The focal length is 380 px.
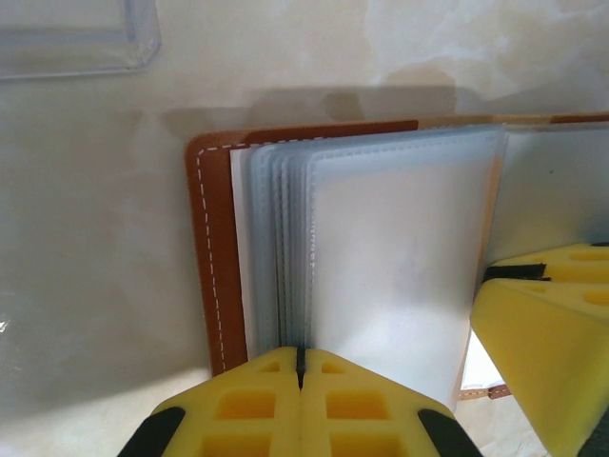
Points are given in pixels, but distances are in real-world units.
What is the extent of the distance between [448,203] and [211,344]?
0.228 ft

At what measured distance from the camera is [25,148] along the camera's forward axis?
67mm

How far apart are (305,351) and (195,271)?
3.2cm

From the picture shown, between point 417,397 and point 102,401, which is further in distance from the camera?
point 102,401

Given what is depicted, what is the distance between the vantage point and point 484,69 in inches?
4.04

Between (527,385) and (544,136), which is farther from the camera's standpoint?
(544,136)

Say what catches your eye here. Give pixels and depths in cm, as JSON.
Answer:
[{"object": "small reddish-brown leather card holder", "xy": [218, 257], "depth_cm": 8.5}]

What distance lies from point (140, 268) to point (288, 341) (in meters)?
0.039

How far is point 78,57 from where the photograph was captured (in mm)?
66

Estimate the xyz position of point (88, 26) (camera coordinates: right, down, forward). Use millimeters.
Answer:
(-37, -36, 65)

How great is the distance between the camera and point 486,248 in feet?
0.373

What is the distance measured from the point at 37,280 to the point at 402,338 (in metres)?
0.089

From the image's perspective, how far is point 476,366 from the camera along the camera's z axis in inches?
5.12

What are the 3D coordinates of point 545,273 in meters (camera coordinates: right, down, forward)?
(0.072, 0.012, 0.108)

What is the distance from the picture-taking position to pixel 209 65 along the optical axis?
2.96 inches

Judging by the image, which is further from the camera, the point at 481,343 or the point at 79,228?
the point at 481,343

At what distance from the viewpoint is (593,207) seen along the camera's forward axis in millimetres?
127

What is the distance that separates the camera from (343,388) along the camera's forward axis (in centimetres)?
7.1
